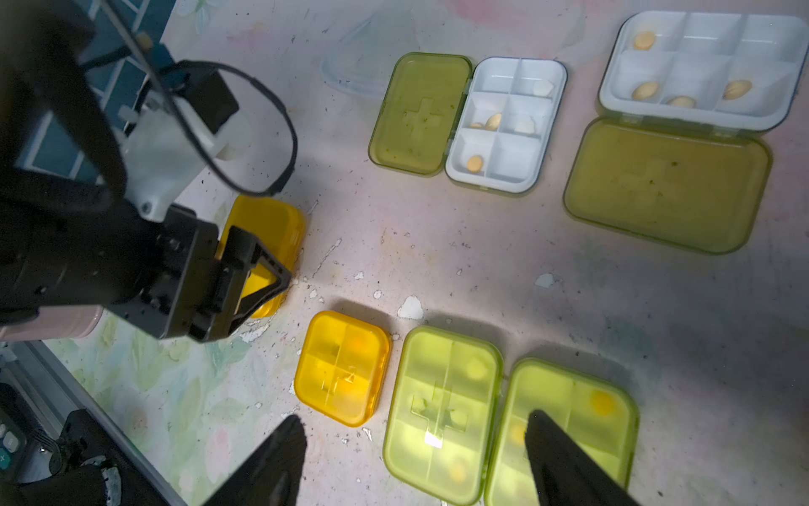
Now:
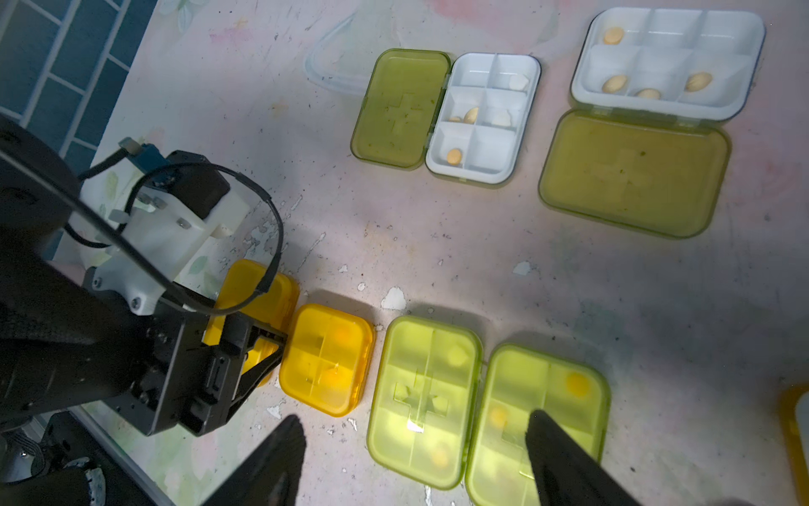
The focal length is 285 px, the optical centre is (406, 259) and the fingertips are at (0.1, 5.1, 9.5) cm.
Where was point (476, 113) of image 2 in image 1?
[499, 120]
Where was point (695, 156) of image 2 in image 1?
[732, 167]
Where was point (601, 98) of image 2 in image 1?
[631, 105]
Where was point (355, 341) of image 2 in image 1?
[371, 350]
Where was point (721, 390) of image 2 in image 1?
[756, 415]
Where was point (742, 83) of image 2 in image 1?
[785, 91]
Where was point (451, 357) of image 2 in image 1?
[470, 370]
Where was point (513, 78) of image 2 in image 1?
[537, 83]
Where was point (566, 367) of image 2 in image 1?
[590, 384]
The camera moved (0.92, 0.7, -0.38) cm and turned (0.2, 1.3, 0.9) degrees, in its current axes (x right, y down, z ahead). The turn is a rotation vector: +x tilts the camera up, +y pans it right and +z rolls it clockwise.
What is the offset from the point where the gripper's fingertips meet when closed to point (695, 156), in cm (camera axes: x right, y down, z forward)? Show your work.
Match in image 1: (732, 167)
Lens distortion: small
Corrected for the turn = (732, 167) rotated by (-0.2, -1.3, -0.9) degrees = (716, 165)
Disparity in x = 716 − 695 = 21 px
Pixels from centre = 716 − 406 = 310 px
Depth = (focal length × move right − pixels from centre × move ahead) ÷ disparity = (285 × 0.92 − 310 × (-0.38)) ÷ 21 = (262.2 − (-117.8)) ÷ 21 = 380 ÷ 21 = 18.1 cm
Right of the camera ≈ 18.5 cm
Down from the camera ≈ -6.2 cm
From the fingertips = (right, down, depth) − fingertips = (18.5, -6.2, 18.1) − (0.1, 5.1, 9.5) = (18.4, -11.3, 8.6) cm
Between the fingers? no
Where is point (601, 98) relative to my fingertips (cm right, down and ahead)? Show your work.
Match in image 1: (631, 105)
Lens distortion: small
Corrected for the turn = (631, 105) rotated by (-0.2, -1.3, -0.9) degrees = (618, 106)
Disparity in x = 618 − 601 = 17 px
Pixels from centre = 618 − 406 = 212 px
Depth = (focal length × move right − pixels from centre × move ahead) ÷ disparity = (285 × 0.92 − 212 × (-0.38)) ÷ 17 = (262.2 − (-80.56)) ÷ 17 = 342.76 ÷ 17 = 20.2 cm
Right of the camera ≈ 13.9 cm
Down from the camera ≈ -10.7 cm
From the fingertips = (right, down, depth) − fingertips = (13.9, -10.7, 20.2) − (0.1, 5.1, 9.5) = (13.8, -15.8, 10.7) cm
Between the fingers? no
